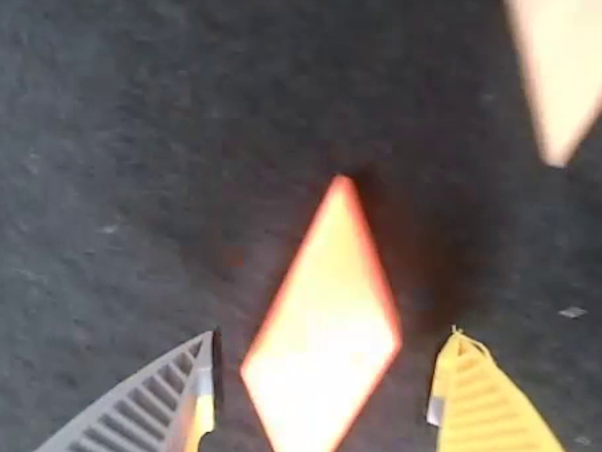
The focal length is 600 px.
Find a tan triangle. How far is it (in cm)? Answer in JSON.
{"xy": [588, 7], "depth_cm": 9.6}
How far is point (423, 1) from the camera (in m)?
0.103
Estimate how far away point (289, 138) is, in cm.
11.8
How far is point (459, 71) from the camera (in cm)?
10.6
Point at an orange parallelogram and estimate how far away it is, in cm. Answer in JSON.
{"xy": [327, 340], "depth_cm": 13.1}
